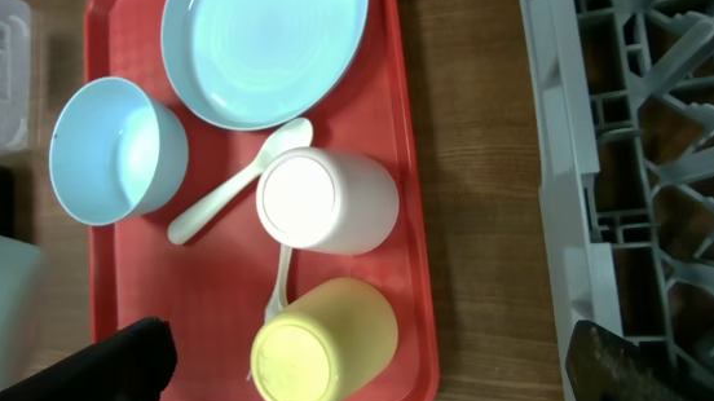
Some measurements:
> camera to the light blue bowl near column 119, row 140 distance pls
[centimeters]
Maybe 37.8 centimeters.
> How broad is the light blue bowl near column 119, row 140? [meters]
The light blue bowl near column 119, row 140: about 0.118 meters.
